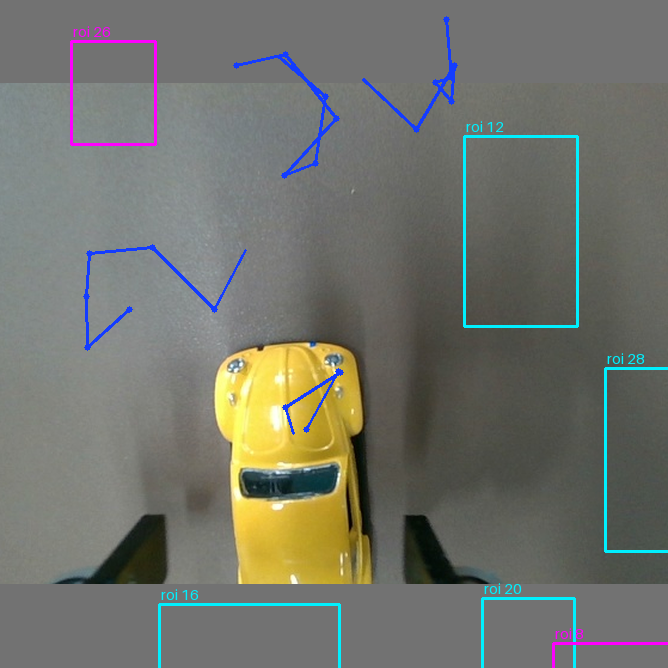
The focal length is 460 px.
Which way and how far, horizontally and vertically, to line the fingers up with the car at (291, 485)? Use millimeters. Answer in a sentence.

For a straight-on approach to the car at (291, 485), shift the end effector 4 millimeters right and 25 millimeters up.

